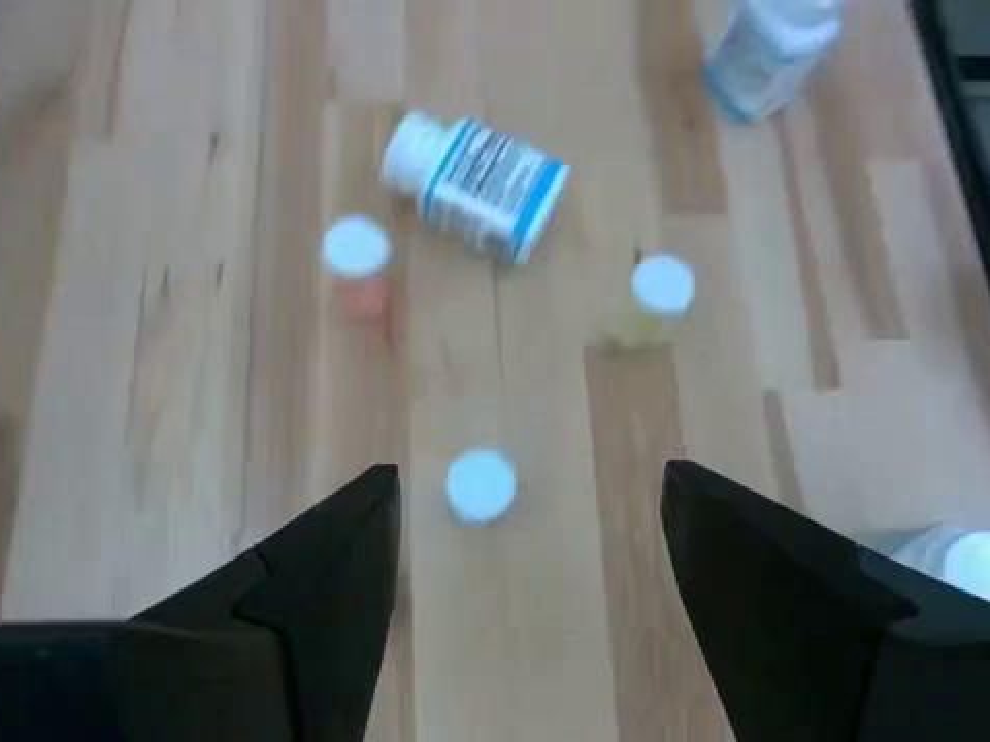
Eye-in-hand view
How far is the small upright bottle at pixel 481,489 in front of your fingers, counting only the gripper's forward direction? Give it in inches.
4.9
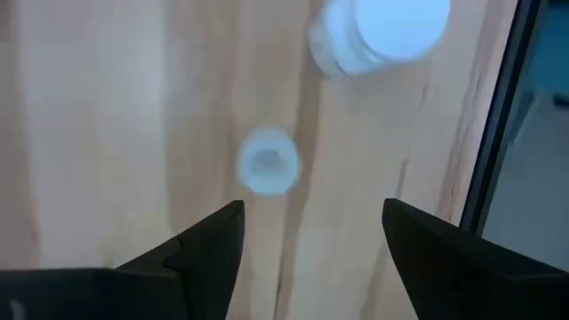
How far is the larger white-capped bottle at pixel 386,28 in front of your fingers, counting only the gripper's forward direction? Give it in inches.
1.0
